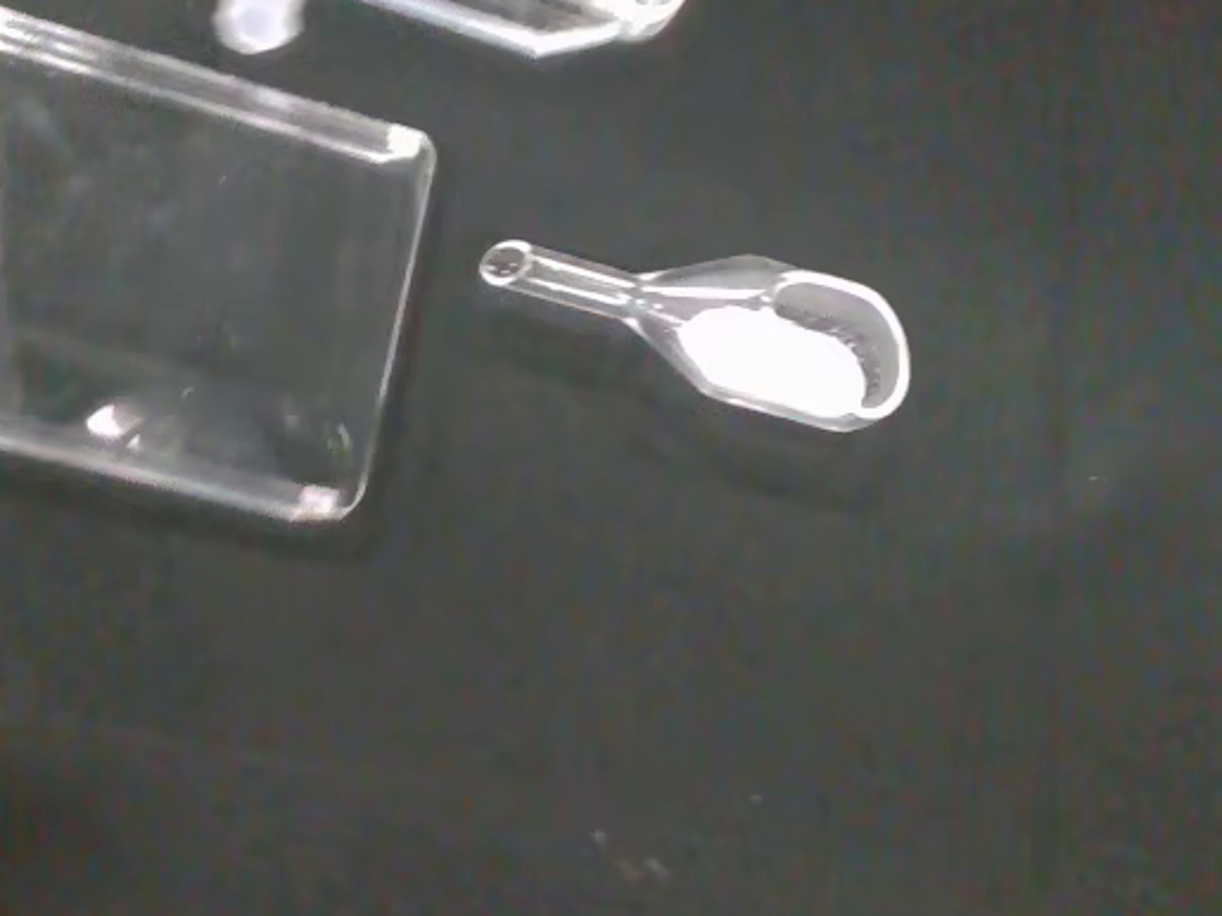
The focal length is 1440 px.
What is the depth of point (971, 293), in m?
0.379
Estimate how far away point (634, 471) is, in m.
0.339
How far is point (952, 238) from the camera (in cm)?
38.3
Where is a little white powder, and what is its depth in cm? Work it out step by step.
Pixel: (760, 354)
Edges: (678, 332), (864, 383)
Apparent size = √((864 − 678)² + (383 − 332)²) = 193 px
Physical size ≈ 4.7 cm
Distance = focal length × physical size / apparent size = 1440 × 4.7 / 193 = 35.1 cm
